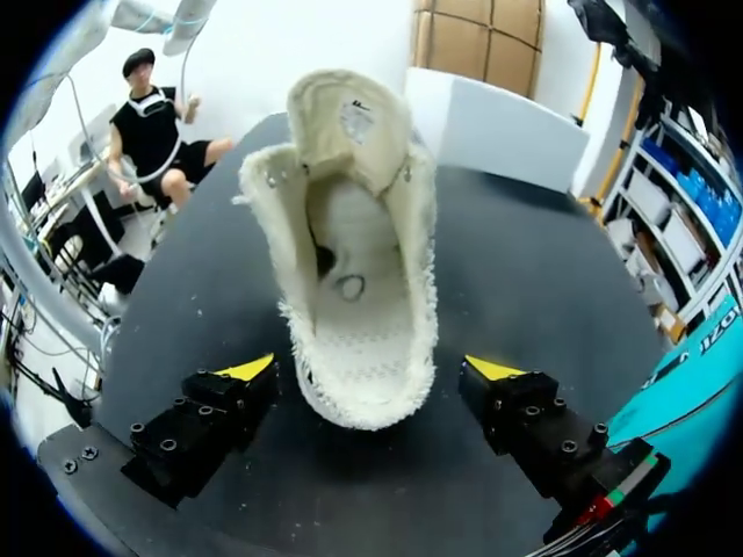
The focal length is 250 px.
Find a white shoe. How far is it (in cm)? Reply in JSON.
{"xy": [362, 310], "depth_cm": 16.0}
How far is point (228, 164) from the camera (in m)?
0.325
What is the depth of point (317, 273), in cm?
17.3
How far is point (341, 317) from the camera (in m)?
0.156
